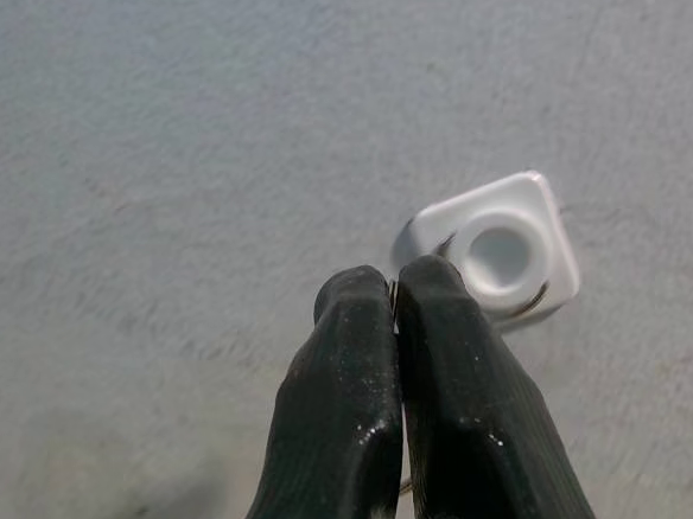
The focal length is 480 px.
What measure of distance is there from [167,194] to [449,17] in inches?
4.63

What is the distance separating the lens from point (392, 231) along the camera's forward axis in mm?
169

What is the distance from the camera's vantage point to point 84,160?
0.182 m

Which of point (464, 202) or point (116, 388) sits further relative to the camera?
point (116, 388)

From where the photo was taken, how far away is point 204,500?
0.192 m

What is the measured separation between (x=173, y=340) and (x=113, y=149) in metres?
0.076

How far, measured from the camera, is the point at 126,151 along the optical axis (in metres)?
0.179

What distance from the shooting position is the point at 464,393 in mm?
60

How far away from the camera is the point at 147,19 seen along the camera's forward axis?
17.2 cm

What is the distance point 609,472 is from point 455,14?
0.550 ft

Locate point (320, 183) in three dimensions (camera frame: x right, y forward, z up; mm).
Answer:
(-9, 171, 27)

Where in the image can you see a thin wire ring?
(532,303)

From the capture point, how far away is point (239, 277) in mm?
180

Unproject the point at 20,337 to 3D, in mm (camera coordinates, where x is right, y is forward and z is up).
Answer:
(-132, 195, -31)

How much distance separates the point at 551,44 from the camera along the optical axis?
156 millimetres

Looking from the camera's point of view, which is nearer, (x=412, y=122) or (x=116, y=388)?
(x=412, y=122)

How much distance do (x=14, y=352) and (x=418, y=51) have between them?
196 mm

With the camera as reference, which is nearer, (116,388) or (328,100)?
(328,100)
